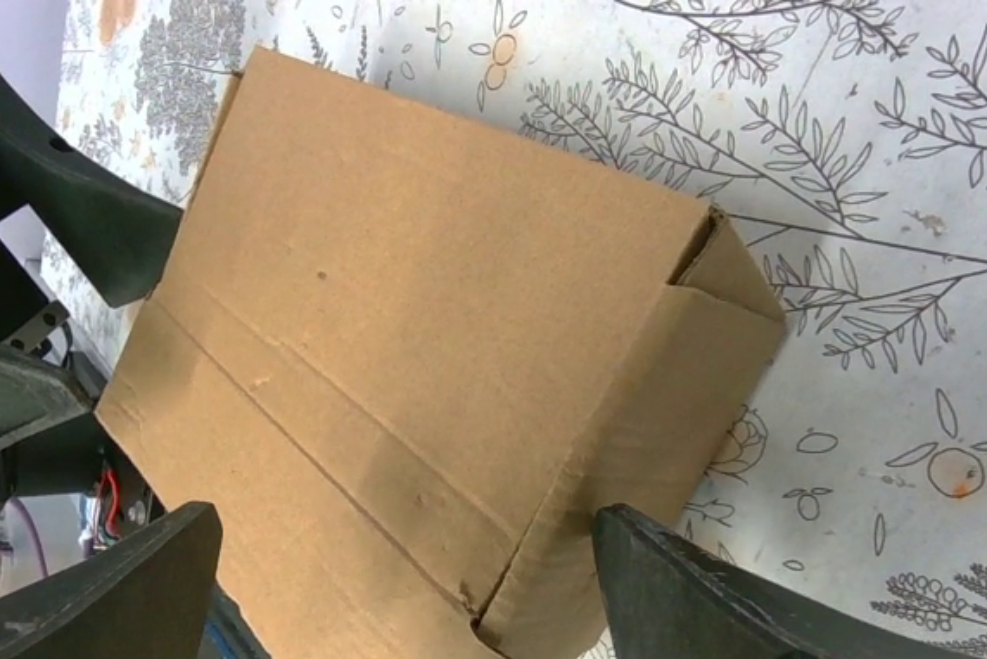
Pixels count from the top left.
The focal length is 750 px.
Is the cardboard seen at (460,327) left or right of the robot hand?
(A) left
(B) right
(B)

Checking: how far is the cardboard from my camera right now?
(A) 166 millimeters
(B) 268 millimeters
(A)

